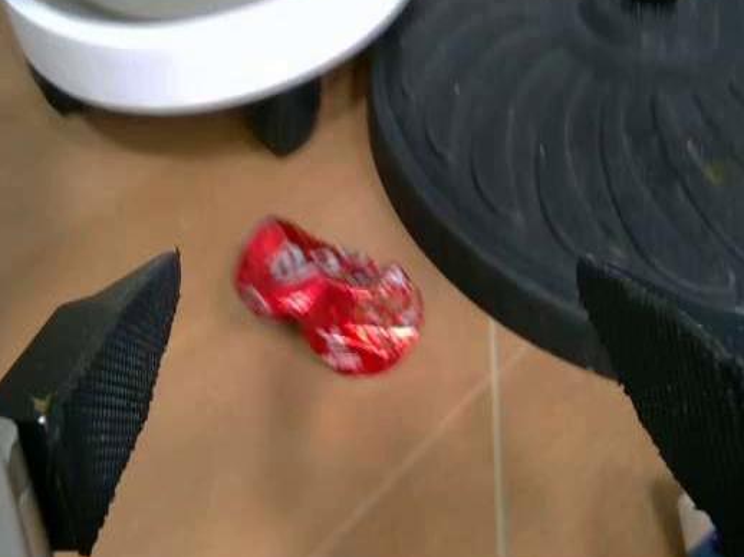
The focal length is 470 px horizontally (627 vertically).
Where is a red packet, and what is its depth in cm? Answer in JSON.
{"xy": [331, 300], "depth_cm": 27.3}
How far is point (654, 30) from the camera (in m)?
0.33
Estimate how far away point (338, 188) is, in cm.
36.8
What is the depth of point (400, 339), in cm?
28.6
